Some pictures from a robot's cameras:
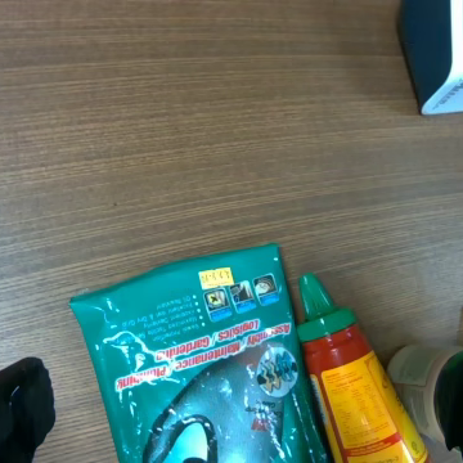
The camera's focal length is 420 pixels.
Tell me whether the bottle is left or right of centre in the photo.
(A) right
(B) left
A
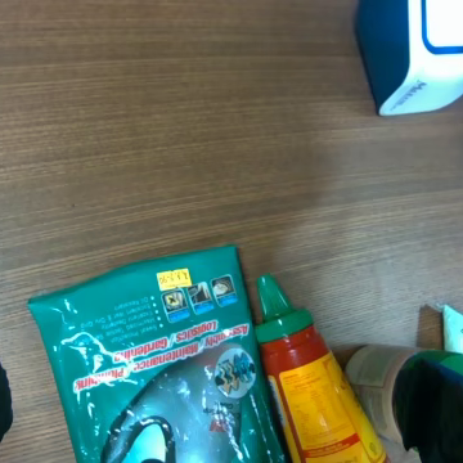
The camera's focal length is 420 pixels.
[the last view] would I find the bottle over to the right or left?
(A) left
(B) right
B
